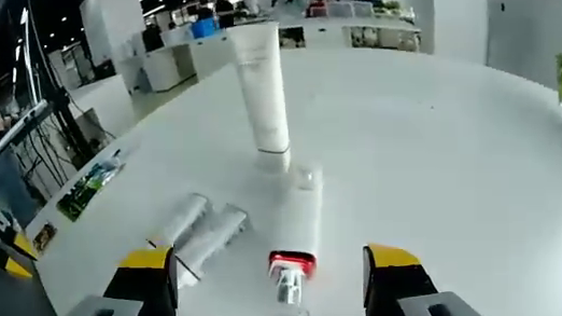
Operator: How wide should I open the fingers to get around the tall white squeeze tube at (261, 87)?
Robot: about 1.8 in
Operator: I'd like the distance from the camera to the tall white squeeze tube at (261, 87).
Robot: about 9.4 in
